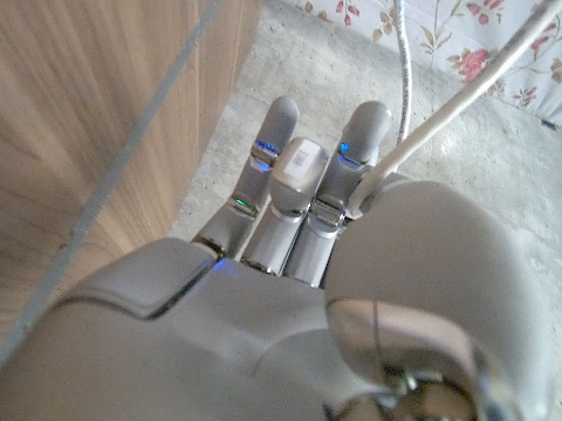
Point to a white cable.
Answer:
(467, 99)

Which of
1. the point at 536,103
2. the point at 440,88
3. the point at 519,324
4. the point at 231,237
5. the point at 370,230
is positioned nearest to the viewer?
the point at 519,324

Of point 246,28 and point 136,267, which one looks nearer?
point 136,267

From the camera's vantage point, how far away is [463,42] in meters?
0.529

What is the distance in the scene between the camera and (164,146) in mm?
281

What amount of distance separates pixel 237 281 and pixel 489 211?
80.8cm

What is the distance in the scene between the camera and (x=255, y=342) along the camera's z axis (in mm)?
61

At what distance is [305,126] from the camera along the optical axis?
0.563m

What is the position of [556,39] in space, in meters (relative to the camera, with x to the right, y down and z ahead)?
(0.548, -0.315, 0.471)

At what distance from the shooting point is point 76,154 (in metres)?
0.153

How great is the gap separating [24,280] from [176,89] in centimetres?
18.3

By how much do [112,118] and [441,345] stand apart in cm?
20.0

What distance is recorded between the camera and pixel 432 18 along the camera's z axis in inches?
20.07

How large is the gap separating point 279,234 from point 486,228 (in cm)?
7.0

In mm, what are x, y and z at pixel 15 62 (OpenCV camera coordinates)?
(-93, -48, 105)

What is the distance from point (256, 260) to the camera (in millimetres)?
102

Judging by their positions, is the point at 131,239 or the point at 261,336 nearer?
the point at 261,336

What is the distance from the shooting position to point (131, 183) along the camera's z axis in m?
0.232
